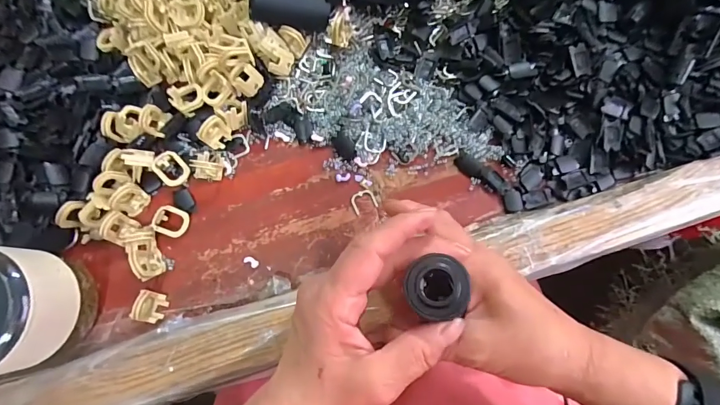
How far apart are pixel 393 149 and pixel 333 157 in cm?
4.9

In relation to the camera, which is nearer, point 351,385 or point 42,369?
point 351,385

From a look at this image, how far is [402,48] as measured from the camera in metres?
0.326

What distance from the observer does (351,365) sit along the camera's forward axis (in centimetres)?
17.7

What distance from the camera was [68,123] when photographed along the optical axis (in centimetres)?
29.3

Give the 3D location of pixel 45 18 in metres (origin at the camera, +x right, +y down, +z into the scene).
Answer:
(-0.253, -0.148, 0.314)

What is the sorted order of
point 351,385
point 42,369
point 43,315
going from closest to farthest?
1. point 351,385
2. point 43,315
3. point 42,369

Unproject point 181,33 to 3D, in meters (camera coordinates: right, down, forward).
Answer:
(-0.142, -0.135, 0.309)

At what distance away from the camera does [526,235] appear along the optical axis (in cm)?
29.0

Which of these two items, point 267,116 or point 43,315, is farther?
point 267,116

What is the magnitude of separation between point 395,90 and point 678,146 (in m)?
0.225

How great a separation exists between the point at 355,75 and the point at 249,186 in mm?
124

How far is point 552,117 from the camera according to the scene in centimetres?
30.7

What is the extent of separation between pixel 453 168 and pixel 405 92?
72mm

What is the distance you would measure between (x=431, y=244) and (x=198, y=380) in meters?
0.196

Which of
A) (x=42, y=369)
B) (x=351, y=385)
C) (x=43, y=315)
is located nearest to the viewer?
(x=351, y=385)

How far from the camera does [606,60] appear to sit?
30.9 cm

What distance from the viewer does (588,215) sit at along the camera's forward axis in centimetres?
29.2

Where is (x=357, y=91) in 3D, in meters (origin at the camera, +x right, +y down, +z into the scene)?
(-0.002, -0.089, 0.312)

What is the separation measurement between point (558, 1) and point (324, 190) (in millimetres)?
251

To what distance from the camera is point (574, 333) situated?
202 mm

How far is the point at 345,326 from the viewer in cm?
18.0

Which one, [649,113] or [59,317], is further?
[649,113]
